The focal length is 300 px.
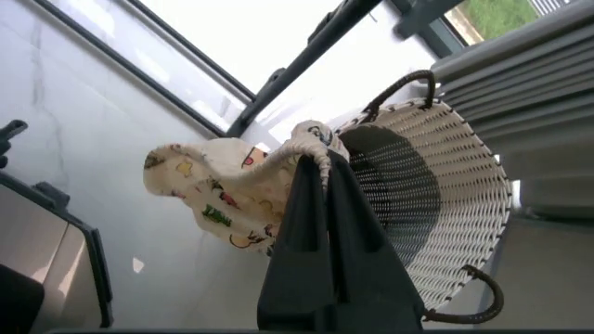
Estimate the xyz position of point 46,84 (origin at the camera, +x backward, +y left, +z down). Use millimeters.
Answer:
(-668, 557, -184)

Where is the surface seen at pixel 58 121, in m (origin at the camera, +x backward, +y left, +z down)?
(-0.672, 0.534, -0.103)

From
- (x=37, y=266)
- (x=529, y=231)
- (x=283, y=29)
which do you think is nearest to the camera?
(x=37, y=266)

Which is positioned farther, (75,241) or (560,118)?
(560,118)

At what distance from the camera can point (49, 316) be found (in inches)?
17.98

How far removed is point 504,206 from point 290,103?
1.956 ft

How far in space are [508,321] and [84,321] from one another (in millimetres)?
1275

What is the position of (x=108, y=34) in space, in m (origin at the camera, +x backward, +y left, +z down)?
(-0.725, 0.454, -0.320)

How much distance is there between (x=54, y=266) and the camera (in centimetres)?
46.6

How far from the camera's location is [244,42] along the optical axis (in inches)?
33.98

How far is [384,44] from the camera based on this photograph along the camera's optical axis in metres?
1.068

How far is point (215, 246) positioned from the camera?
2.593 ft

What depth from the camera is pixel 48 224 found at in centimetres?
47.5

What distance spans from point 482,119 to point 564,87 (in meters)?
0.240

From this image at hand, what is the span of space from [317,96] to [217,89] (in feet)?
1.014

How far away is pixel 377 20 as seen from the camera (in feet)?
3.486

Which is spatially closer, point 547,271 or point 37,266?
point 37,266

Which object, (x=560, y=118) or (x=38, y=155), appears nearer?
(x=38, y=155)

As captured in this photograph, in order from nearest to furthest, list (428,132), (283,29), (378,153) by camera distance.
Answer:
(428,132) → (378,153) → (283,29)

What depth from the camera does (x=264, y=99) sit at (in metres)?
0.635

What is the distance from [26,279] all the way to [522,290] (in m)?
1.408

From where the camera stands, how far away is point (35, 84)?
0.660m

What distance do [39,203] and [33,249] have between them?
71 mm
